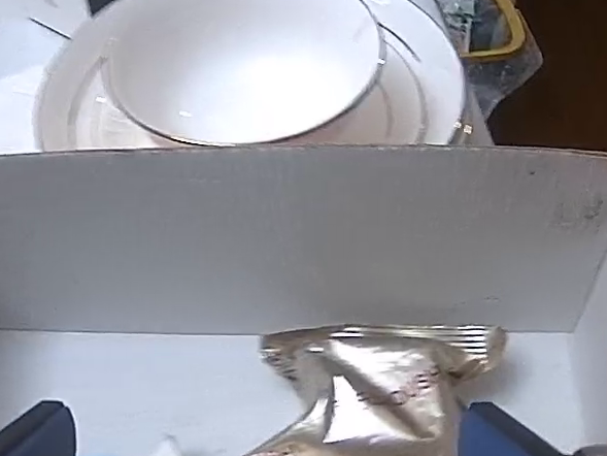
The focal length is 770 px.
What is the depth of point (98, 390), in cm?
31.4
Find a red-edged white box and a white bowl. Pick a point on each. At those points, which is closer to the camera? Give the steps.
Red-edged white box: at (117, 287), depth ≈ 30.2 cm
White bowl: at (261, 54), depth ≈ 34.0 cm
Comparison: 30.2 < 34.0
Closer to the camera: red-edged white box
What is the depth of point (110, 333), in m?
0.330
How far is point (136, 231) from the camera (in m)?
0.275
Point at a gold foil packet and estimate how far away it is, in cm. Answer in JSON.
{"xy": [375, 435], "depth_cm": 24.5}
